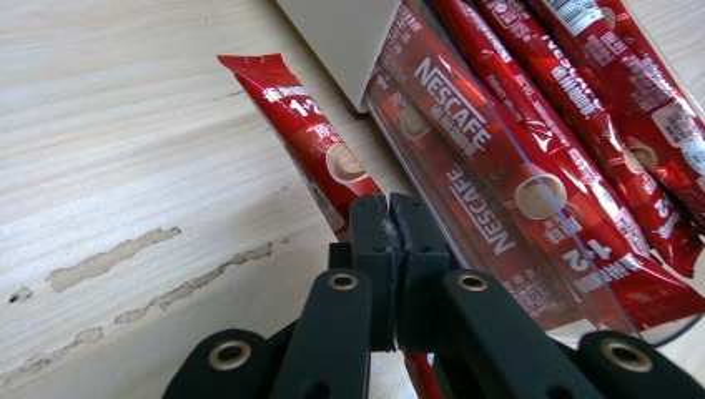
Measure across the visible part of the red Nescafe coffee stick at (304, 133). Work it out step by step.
Real span ≈ 1.5 cm
Edges: (286, 146), (326, 119)
Span in pixels = √((326 − 286)² + (146 − 119)²) = 48 px
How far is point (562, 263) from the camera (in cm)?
11.9
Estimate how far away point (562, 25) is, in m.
0.147
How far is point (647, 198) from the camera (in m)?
0.144
